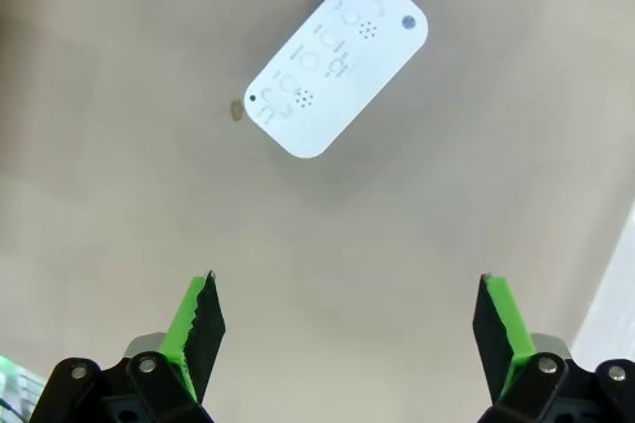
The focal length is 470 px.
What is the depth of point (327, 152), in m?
0.372
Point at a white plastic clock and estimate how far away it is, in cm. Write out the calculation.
Pixel: (365, 30)
Edge pixels: (299, 29), (373, 98)
Span in the image = √((373 - 299)² + (98 - 29)²) = 101 px
True span ≈ 6.9 cm
Distance = focal length · true span / span in the image = 470 · 6.9 / 101 = 32.1 cm
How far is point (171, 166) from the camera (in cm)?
37.5
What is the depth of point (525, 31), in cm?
35.2
